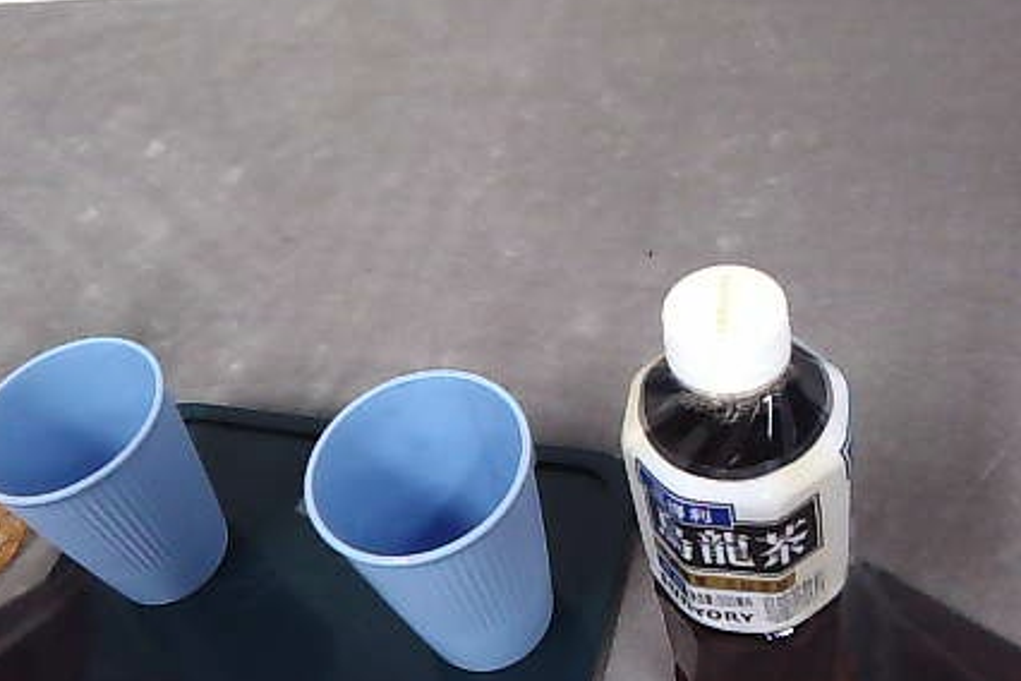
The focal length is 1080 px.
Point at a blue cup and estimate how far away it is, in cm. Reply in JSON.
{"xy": [77, 442], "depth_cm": 47.3}
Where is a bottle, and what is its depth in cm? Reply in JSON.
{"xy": [739, 459], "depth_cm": 27.3}
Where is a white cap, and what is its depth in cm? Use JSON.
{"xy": [727, 310], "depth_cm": 26.4}
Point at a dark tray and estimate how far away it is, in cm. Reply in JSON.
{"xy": [281, 663], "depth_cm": 45.4}
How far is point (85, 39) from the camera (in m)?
0.853
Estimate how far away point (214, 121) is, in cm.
73.8
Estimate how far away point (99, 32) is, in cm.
85.6
